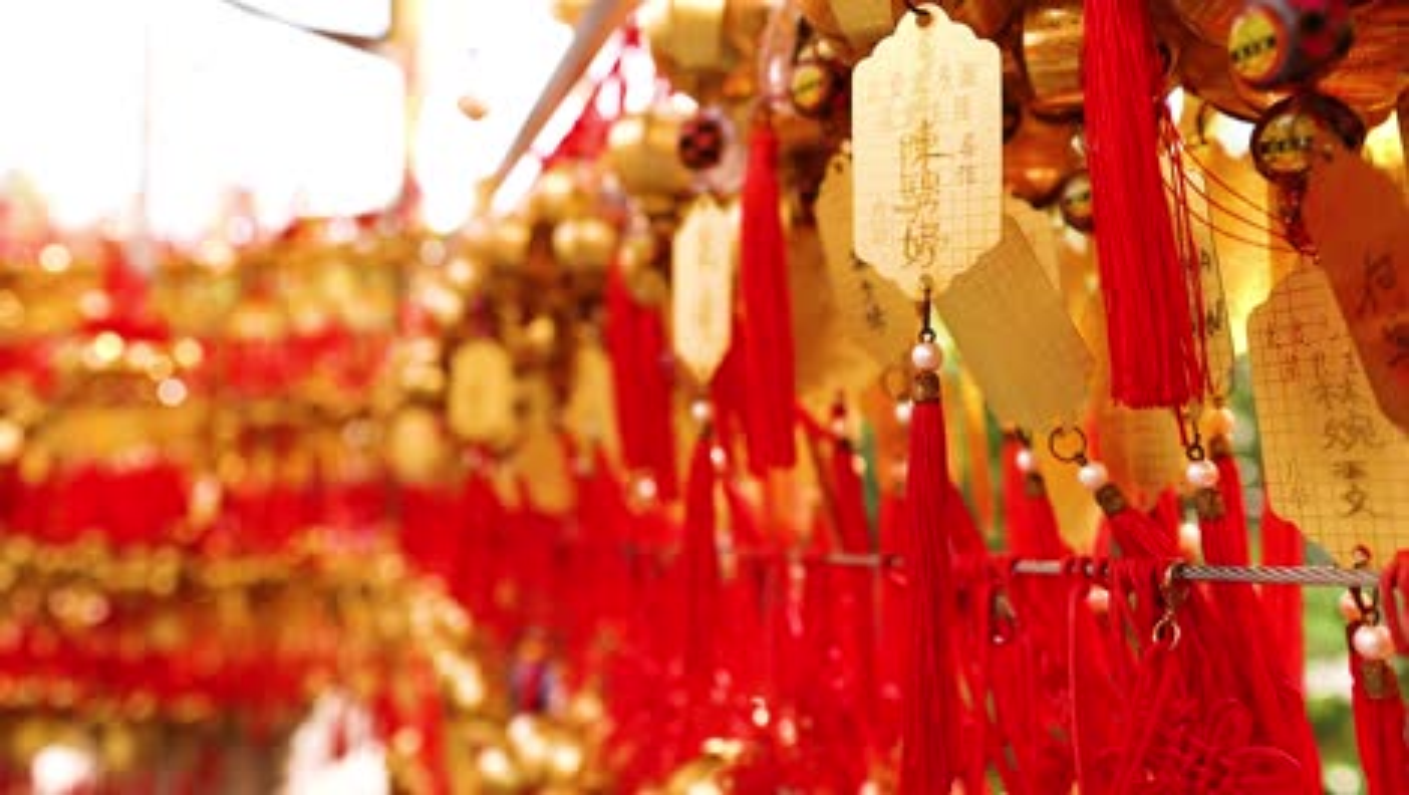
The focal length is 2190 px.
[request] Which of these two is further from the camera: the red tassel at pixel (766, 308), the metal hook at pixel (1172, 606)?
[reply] the red tassel
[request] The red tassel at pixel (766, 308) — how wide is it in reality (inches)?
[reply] roughly 0.6 inches
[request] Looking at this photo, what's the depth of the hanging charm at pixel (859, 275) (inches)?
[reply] roughly 27.1 inches
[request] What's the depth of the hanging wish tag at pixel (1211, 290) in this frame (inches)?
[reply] roughly 23.1 inches
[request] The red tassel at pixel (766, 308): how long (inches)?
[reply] roughly 4.5 inches
